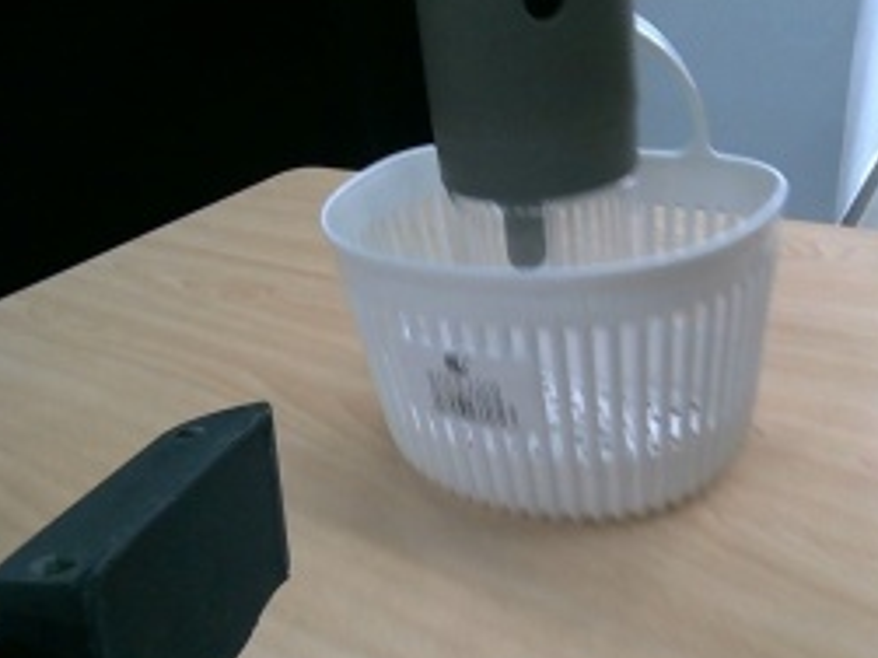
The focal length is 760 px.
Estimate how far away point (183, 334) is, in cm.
42.0
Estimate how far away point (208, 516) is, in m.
0.08
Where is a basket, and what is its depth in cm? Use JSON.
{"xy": [578, 344], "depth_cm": 22.5}
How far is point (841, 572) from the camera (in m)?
0.24
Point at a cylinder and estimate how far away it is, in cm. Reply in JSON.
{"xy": [529, 71], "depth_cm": 19.2}
